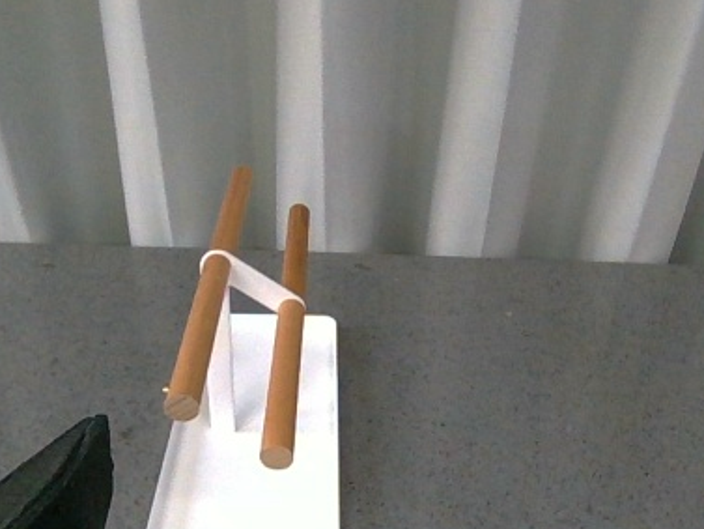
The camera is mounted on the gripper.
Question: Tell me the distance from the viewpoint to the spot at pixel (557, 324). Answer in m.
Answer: 0.624 m

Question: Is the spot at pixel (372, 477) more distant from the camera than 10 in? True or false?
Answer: True

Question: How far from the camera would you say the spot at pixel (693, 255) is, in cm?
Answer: 75.8 cm

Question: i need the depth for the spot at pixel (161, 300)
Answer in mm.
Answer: 627 mm

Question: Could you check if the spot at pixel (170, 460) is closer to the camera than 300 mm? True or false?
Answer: False

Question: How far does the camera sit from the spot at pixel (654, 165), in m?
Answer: 0.662 m

